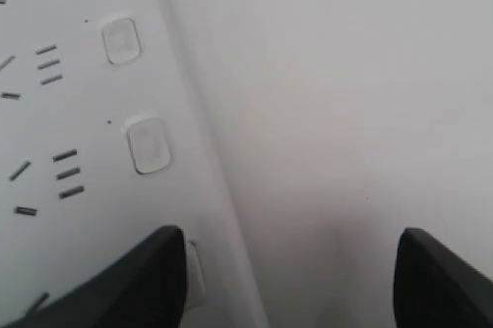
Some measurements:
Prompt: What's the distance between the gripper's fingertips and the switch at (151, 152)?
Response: 60 mm

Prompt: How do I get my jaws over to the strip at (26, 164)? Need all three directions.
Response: left: 81 mm, up: 17 mm, forward: 41 mm

